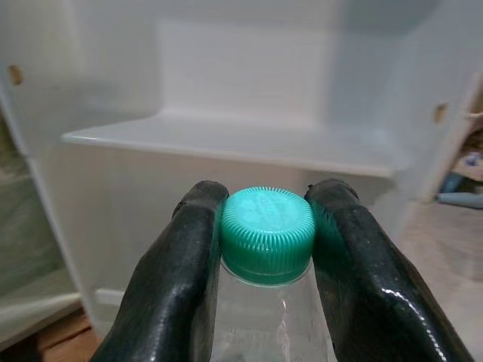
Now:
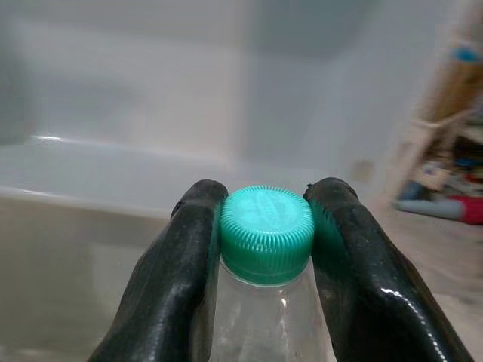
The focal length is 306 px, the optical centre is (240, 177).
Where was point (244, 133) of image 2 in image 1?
[341, 97]
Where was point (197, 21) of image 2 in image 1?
[315, 8]
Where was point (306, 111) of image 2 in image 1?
[395, 76]
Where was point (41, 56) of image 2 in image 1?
[192, 40]
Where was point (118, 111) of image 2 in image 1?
[243, 81]
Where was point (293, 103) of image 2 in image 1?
[384, 70]
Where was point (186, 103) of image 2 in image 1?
[298, 73]
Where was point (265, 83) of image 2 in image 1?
[363, 55]
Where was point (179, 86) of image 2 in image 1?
[295, 60]
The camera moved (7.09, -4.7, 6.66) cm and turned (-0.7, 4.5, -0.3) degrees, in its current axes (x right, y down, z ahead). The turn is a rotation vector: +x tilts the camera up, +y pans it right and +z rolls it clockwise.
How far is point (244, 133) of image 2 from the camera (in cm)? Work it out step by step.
Same point in image 1: (341, 97)
Lens distortion: small
Without the rotation = (341, 97) rotated by (0.7, -4.5, 0.3) degrees = (316, 95)
Disparity in x = 316 - 244 = 72 px
Pixels from centre = 316 - 240 = 76 px
Depth = (focal length * move right - pixels from centre * move ahead) / disparity = (306 * 7.09 - 76 * 6.66) / 72 = (2169.54 - 506.16) / 72 = 1663.38 / 72 = 23.1 cm
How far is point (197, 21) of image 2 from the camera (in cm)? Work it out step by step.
Same point in image 1: (315, 8)
Lens distortion: small
Without the rotation = (315, 8) rotated by (0.7, -4.5, 0.3) degrees = (291, 6)
Disparity in x = 291 - 197 = 94 px
Pixels from centre = 291 - 240 = 51 px
Depth = (focal length * move right - pixels from centre * move ahead) / disparity = (306 * 7.09 - 51 * 6.66) / 94 = (2169.54 - 339.66) / 94 = 1829.88 / 94 = 19.5 cm
